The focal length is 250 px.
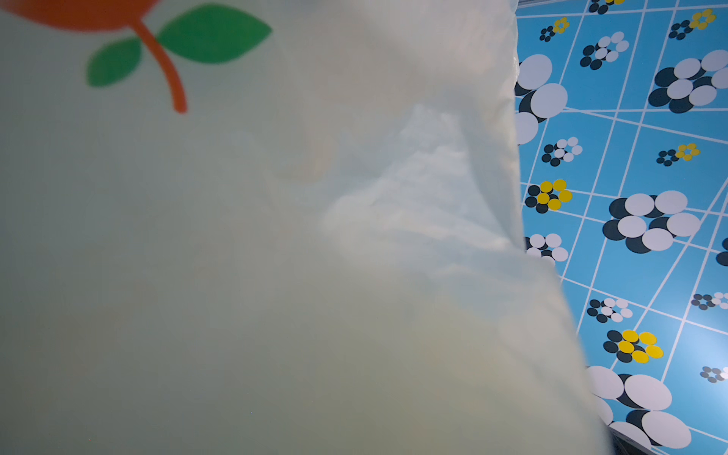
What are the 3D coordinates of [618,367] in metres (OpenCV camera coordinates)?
(0.590, 0.358, 0.629)

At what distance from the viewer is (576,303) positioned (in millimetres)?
659

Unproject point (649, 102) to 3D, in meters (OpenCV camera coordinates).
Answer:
(0.576, -0.218, 0.541)

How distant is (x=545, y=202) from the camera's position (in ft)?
2.181

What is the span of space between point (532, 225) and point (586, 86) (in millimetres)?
327

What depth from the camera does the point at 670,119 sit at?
20.73 inches

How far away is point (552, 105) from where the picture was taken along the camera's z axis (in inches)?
24.99

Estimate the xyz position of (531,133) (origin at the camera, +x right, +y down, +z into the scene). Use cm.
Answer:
(39.7, -19.3, 66.4)

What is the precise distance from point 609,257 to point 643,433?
0.417 metres

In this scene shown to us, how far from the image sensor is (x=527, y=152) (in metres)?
0.673

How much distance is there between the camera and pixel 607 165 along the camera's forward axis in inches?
23.25

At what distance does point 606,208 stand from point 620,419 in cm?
50.5

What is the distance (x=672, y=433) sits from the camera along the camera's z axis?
59.0cm

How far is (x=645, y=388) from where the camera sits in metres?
0.605

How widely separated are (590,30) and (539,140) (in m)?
0.236

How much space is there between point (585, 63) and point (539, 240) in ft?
1.334

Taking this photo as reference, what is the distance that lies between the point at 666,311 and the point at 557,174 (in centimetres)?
35.9

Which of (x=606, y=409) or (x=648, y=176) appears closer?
(x=648, y=176)

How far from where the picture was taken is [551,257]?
675mm
